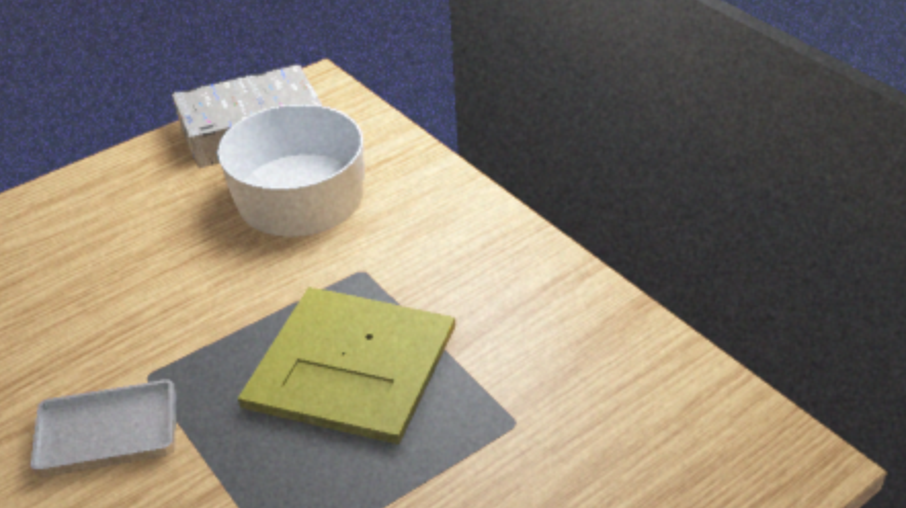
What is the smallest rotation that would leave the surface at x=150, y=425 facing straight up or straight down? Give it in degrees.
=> 0°
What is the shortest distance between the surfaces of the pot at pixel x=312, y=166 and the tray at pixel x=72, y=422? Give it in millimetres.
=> 232mm
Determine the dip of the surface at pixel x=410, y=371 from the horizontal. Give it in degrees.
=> 0°
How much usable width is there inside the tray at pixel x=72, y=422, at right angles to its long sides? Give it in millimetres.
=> 77mm
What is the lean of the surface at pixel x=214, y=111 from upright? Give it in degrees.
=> 90°
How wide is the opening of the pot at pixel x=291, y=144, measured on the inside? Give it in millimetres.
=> 154mm
